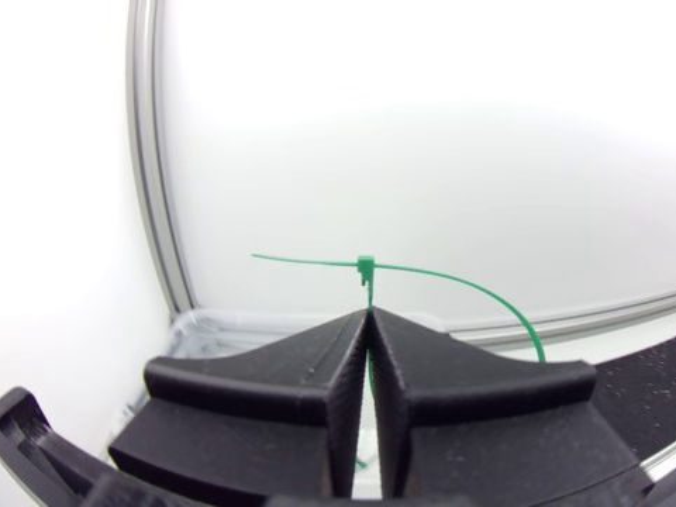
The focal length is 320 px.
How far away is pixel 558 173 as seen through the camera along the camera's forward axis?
0.375 meters

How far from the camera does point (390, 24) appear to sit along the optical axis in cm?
31.6

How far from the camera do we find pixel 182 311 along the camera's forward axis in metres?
0.487

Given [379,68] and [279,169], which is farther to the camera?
[279,169]

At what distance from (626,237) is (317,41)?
0.604 meters

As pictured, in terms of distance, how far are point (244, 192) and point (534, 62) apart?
44.2 centimetres

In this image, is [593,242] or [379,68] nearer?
[379,68]

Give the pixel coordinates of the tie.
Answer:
(455, 279)

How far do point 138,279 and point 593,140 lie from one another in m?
0.708

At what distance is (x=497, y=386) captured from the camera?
37mm

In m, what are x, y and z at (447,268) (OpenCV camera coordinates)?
(0.162, 0.024, 0.456)

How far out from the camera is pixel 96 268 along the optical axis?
316mm

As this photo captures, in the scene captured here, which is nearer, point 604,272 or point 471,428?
point 471,428

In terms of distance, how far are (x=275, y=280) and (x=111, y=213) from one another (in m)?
0.264

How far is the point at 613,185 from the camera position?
36.8 centimetres

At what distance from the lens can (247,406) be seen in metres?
0.040

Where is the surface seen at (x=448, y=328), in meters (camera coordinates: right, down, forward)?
(0.180, 0.127, 0.495)

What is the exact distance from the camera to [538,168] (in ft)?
1.233
